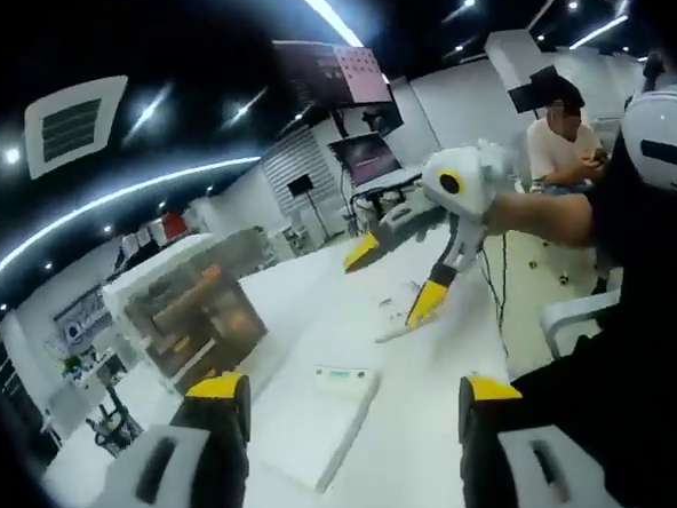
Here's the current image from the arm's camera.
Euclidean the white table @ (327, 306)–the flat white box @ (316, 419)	26.2 centimetres
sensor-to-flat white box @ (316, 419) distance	21.2 centimetres
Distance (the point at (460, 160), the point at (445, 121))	498.1 centimetres
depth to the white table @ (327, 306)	46.3 centimetres
